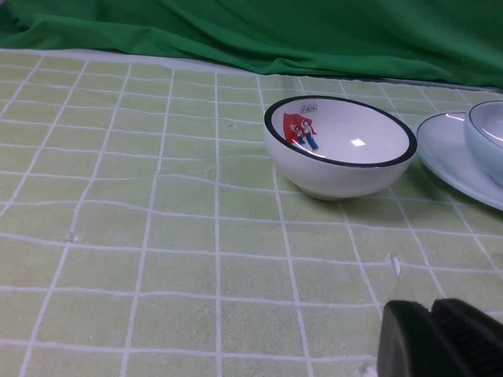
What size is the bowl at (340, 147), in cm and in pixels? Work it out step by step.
Actual size: about 10.7 cm
Edges: (266, 148), (416, 148)
Size in pixels = 416 - 266 = 150 px
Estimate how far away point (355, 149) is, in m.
0.41
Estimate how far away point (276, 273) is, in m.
0.32
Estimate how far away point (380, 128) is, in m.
0.41
